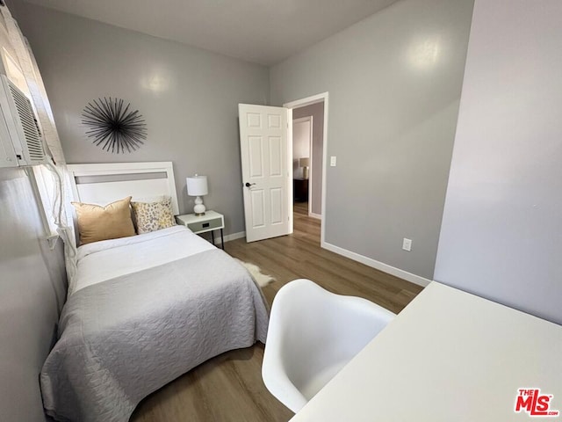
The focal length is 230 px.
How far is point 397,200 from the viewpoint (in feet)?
7.80

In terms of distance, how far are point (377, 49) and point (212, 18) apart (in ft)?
5.38

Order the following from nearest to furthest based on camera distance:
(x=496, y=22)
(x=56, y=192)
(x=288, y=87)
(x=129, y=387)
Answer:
(x=496, y=22) < (x=129, y=387) < (x=56, y=192) < (x=288, y=87)

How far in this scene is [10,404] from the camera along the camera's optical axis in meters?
0.75

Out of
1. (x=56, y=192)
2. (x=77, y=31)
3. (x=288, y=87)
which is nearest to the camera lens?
(x=56, y=192)

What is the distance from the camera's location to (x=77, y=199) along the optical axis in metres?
2.35

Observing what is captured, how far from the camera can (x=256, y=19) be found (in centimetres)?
227

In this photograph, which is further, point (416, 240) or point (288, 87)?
point (288, 87)

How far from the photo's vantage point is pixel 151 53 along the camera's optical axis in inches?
103

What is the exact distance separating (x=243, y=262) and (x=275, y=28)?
2617 mm

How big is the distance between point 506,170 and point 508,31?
39cm

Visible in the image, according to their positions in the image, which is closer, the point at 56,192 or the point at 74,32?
the point at 56,192

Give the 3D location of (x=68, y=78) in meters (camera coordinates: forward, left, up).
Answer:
(2.24, 2.05, 1.28)

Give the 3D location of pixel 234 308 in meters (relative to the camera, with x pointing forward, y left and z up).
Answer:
(1.52, 0.30, -0.64)

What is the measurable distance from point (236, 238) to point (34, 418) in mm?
2777

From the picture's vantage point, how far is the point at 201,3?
203 cm

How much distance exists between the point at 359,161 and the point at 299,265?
4.60 ft

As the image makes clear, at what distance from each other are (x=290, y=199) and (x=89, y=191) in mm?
2552

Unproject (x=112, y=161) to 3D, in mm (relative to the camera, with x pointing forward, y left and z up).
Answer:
(2551, 1854, 547)

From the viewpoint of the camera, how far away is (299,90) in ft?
10.3

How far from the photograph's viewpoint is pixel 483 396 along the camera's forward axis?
1.62ft

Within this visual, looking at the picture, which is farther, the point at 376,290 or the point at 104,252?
the point at 376,290

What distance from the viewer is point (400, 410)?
18.6 inches
